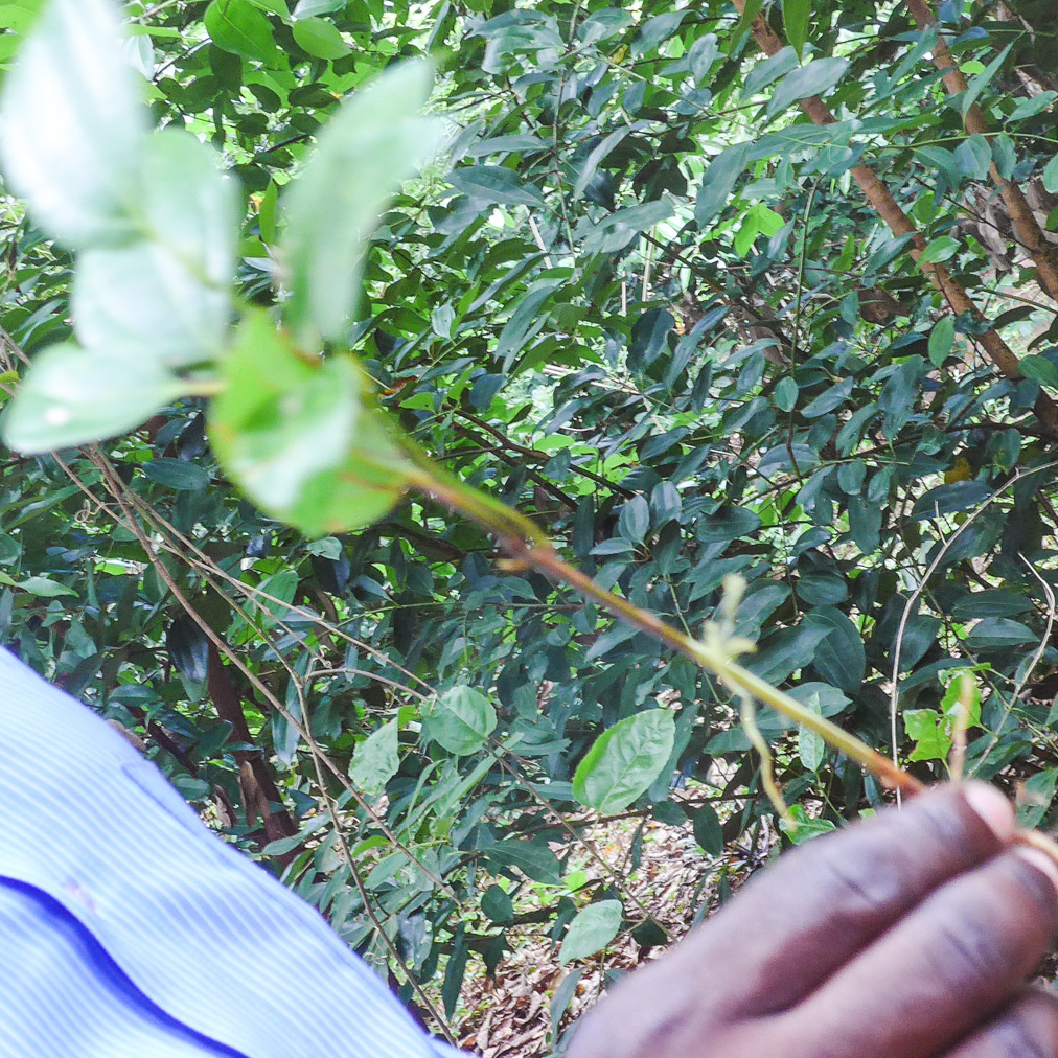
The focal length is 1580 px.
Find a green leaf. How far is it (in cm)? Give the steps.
Position in the image: (351, 197)
Opposite edges: (300, 339), (405, 65)
Span in pixels = sqrt((405 - 300)^2 + (339 - 65)^2) = 293 px
Actual span: about 4.8 cm
Depth = focal length * actual span / span in pixels = 1580 * 4.8 / 293 = 25.9 cm
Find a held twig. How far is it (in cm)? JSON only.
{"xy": [757, 689], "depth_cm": 35.3}
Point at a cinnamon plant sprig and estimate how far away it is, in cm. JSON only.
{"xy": [294, 349], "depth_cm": 26.3}
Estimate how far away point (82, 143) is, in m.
0.26
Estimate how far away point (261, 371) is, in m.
0.26
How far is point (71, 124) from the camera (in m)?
0.26
